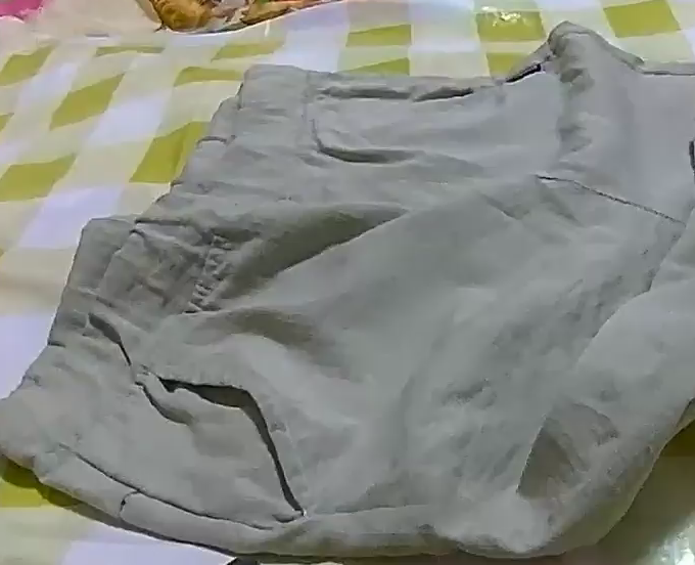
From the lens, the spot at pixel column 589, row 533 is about 18 centimetres away.
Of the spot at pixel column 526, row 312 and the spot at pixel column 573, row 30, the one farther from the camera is the spot at pixel column 573, row 30.
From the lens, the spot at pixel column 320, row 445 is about 24 centimetres away.
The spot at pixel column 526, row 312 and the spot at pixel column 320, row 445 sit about 8 centimetres from each other.
